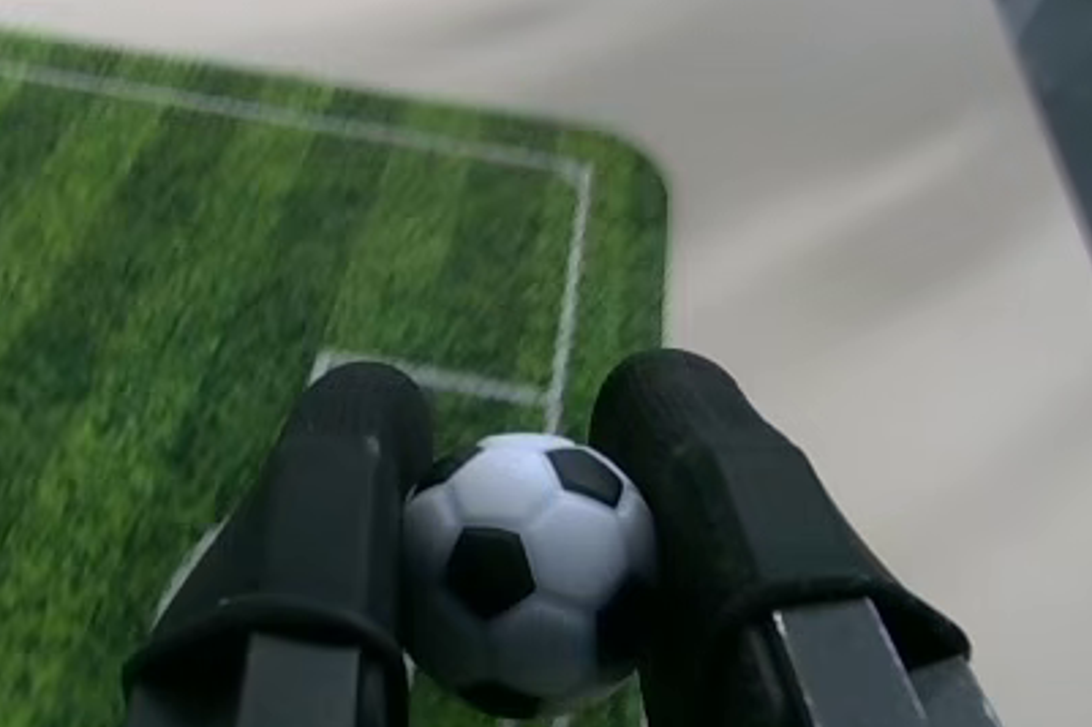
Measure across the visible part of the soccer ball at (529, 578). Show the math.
Actual span ≈ 2.1 cm
Endpoints: (529, 437), (529, 717)
Span in pixels = 717 - 437 = 280 px
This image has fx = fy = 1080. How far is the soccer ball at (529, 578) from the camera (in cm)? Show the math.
Depth = focal length · actual span / span in pixels = 1080 · 2.1 / 280 = 8.1 cm
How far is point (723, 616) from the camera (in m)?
0.065
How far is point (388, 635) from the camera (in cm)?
6.4
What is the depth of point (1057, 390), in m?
0.142
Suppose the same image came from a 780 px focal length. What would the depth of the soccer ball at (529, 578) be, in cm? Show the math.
Depth = focal length · actual span / span in pixels = 780 · 2.1 / 280 = 5.8 cm
